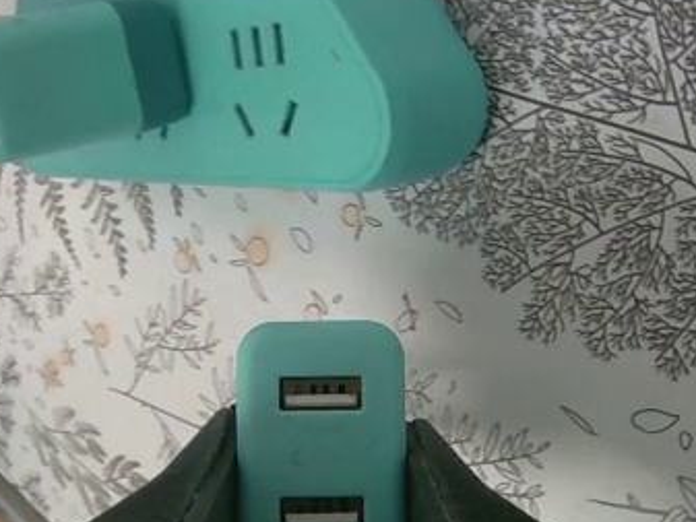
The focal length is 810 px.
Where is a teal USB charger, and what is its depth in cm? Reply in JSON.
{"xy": [321, 384], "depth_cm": 12.2}
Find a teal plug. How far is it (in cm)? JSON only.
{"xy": [81, 75], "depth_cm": 15.9}
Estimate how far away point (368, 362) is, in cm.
12.2
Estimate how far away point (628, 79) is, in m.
0.14
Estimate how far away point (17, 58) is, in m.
0.15
